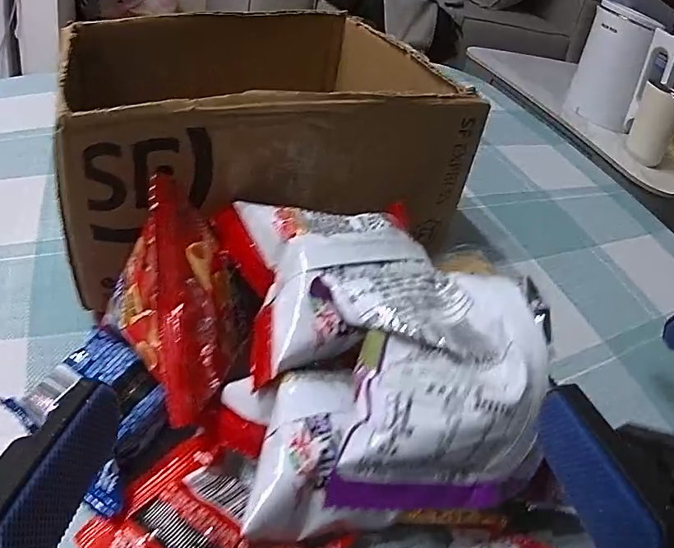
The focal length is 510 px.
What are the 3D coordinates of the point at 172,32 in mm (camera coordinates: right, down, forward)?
(-105, -153, 285)

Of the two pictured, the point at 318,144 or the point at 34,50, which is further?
the point at 34,50

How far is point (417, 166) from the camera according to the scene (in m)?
0.25

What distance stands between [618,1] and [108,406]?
2263mm

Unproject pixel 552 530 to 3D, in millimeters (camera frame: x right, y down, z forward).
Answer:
(89, 107, 176)

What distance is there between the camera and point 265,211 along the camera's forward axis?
7.69 inches

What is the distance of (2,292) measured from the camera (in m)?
0.22

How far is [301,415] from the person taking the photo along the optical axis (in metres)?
0.15

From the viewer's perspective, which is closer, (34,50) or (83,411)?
(83,411)

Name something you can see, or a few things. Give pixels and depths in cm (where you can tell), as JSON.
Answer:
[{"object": "open cardboard box", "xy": [260, 118], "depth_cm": 19.1}, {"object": "white kettle", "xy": [614, 68], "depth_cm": 74.3}, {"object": "blue packet", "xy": [113, 381]}]

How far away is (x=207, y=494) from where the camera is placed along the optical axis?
0.15 meters

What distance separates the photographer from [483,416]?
12.0 centimetres

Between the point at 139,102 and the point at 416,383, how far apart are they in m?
0.28

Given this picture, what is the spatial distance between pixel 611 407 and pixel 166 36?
1.115 ft

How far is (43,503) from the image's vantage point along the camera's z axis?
0.07 meters

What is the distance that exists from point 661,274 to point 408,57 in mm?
250

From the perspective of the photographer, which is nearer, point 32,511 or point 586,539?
point 32,511

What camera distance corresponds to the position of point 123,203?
0.19m
